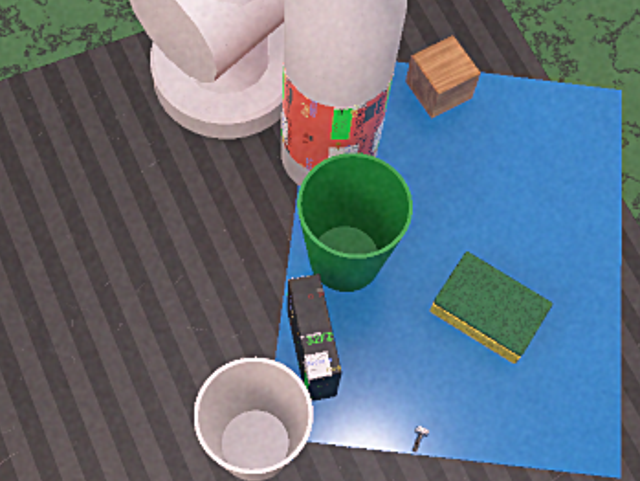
For this image, determine the depth of the cup located at (x=353, y=217). (Unit: centimeters) A rough figure will do. Say it as you would aloud.
Ninety-one centimetres.
Please compute the straight-line distance between the bottle located at (x=340, y=44) and the cup located at (x=353, y=217). (Unit: centimeters) A rough figure will do. Say it as you would aloud.
Twenty-two centimetres.
distance from camera to the sponge located at (x=490, y=307) (centimeters)? A rough figure will do. Say it as you would aloud.
Eighty-seven centimetres.
Between the bottle located at (x=340, y=44) and the block located at (x=442, y=76), what's closest to the camera?
The bottle.
